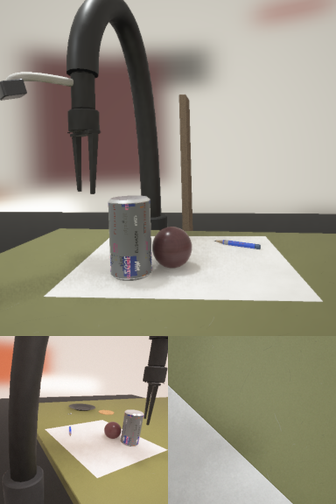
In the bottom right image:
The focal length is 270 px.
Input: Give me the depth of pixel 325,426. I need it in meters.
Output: 0.310
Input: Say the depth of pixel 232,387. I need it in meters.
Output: 0.286
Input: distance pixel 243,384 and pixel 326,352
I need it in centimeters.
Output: 9.2
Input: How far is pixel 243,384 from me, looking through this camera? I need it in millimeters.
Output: 286
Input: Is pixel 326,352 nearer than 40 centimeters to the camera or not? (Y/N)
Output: Y.
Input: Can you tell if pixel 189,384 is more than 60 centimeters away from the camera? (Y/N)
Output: N.
